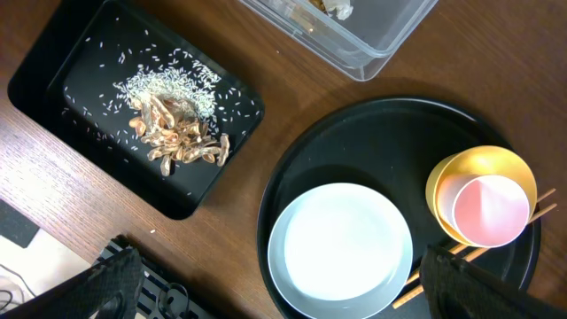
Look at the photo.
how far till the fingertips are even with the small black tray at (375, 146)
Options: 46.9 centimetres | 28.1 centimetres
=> 28.1 centimetres
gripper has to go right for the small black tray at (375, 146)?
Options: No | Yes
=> Yes
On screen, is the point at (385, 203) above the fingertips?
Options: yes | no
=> yes
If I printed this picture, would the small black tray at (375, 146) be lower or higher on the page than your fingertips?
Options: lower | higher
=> higher
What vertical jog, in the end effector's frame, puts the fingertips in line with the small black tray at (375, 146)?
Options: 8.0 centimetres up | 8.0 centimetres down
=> 8.0 centimetres down
